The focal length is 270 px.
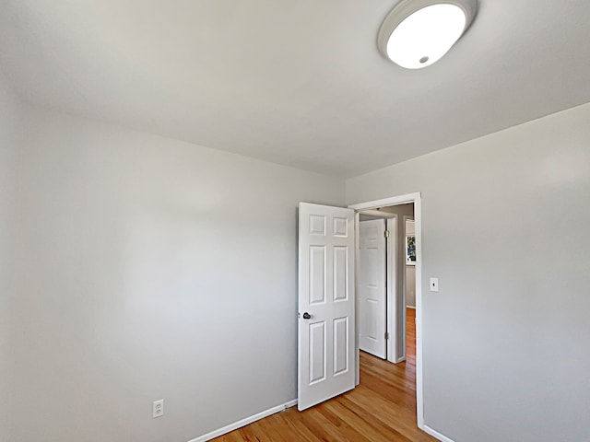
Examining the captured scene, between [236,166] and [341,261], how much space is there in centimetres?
147

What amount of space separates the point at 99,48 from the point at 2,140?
0.77 metres

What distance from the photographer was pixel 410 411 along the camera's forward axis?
2.57 m

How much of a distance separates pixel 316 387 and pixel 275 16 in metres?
2.91

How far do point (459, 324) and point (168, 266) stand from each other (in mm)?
2278

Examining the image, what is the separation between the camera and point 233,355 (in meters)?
2.34

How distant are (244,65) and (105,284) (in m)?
1.64

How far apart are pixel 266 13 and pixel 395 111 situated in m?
1.01

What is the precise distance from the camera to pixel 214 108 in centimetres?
168

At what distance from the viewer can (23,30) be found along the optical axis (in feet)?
3.58

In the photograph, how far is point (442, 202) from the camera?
2287 millimetres

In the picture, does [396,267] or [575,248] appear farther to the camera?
[396,267]

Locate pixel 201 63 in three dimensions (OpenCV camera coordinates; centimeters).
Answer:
(-43, -73, 127)

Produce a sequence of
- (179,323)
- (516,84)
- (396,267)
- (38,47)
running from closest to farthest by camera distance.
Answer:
1. (38,47)
2. (516,84)
3. (179,323)
4. (396,267)

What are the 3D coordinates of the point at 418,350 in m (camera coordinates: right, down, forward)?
(1.08, 1.13, 2.38)

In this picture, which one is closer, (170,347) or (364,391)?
(170,347)

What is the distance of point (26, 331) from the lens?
1593 millimetres

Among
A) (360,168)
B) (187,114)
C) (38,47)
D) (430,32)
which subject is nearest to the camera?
(430,32)

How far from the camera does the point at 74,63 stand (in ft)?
4.24

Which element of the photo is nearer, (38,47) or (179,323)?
(38,47)

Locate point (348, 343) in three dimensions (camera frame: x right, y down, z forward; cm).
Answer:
(59, 134, 296)

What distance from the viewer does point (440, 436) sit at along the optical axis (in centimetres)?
217

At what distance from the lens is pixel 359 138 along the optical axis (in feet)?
6.91
